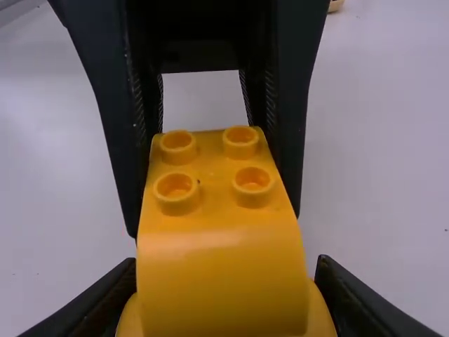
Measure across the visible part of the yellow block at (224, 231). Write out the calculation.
Actual size: about 3.5 cm
Edges: (138, 231), (299, 231)
Size in pixels = 299 - 138 = 161 px
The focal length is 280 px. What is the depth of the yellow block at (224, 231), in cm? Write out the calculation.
Depth = focal length * actual size / size in pixels = 280 * 3.5 / 161 = 6.1 cm
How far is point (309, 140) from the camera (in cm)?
17.2
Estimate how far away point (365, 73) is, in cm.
23.3
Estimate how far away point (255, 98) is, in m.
0.10
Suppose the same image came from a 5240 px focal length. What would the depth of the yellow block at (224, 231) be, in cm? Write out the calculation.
Depth = focal length * actual size / size in pixels = 5240 * 3.5 / 161 = 113.9 cm
